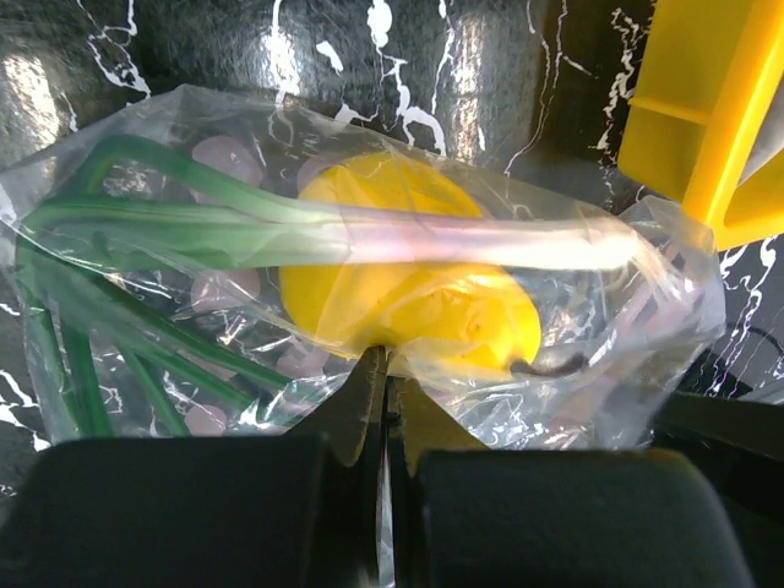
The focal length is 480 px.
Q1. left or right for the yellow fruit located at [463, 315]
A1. The answer is right.

